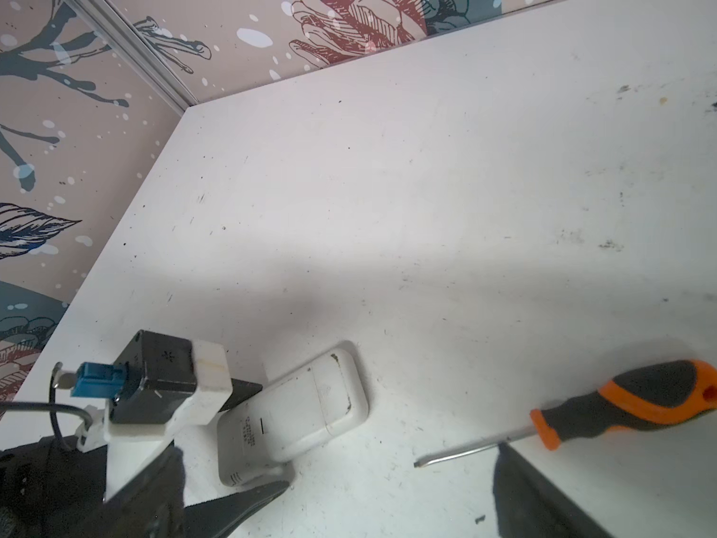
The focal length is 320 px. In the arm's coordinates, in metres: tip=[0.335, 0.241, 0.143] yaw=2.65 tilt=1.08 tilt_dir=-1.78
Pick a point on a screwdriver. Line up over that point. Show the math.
Screwdriver: pixel (659, 396)
Where the gripper would land: (435, 474)
Gap right in the picture ≈ 0.112 m
Gap up in the picture ≈ 0.027 m
Picture right, in the arm's axes = (cos(yaw), sin(yaw)) = (cos(2.65), sin(2.65)) = (-0.882, 0.472)
Picture up, in the arm's axes = (-sin(yaw), cos(yaw)) = (-0.472, -0.882)
Move = gap right * picture right + gap up * picture up = 0.112 * (-0.882, 0.472) + 0.027 * (-0.472, -0.882) = (-0.112, 0.029) m
Target = tip + move = (0.335, 0.241) + (-0.112, 0.029) = (0.223, 0.270) m
Distance to move = sqrt((-0.112)^2 + 0.029^2) = 0.116 m
Lined up already (within 0.02 m)? 0.116 >= 0.02, so no
